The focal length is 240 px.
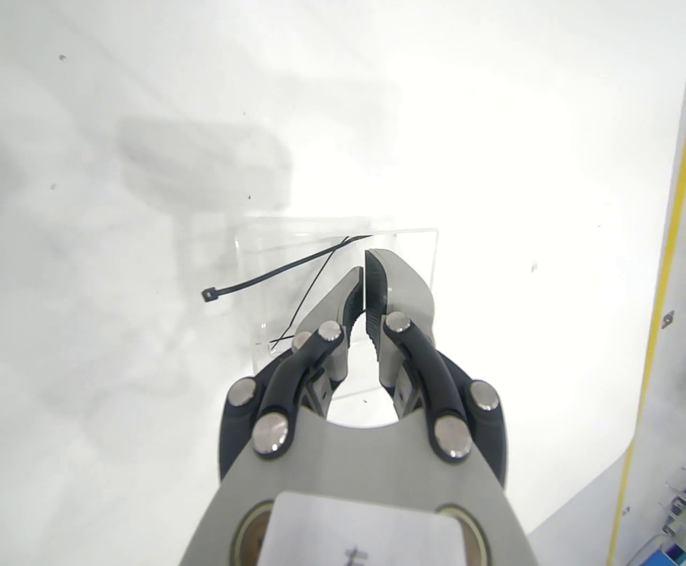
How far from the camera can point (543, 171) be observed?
18.4cm

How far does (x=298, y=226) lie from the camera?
138 mm

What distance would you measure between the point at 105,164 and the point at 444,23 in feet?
0.600

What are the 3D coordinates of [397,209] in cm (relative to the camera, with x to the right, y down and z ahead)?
(2.2, -3.6, 15.4)

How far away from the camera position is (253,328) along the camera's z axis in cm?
14.7

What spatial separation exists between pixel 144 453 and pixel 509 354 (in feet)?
0.965

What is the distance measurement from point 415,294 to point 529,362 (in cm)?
23.2

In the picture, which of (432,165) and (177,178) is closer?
(177,178)

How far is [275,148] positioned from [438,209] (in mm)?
107

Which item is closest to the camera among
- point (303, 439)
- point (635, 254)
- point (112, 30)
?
point (303, 439)

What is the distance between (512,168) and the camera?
174mm

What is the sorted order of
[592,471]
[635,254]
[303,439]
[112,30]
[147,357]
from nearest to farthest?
1. [303,439]
2. [112,30]
3. [147,357]
4. [635,254]
5. [592,471]

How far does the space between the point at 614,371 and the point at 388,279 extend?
0.410 m

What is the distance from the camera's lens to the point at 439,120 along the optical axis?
0.146 meters

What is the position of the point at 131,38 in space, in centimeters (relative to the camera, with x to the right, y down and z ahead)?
(-9.5, -9.2, 9.7)

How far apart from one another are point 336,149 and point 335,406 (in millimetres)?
181

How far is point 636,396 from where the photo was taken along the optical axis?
0.362 m

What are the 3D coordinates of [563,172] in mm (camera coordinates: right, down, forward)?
(159, -73, 190)

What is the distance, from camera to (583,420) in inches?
12.93

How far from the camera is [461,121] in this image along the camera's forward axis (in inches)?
5.96

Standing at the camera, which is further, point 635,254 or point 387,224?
point 635,254

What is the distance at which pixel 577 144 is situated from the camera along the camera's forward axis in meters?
0.187
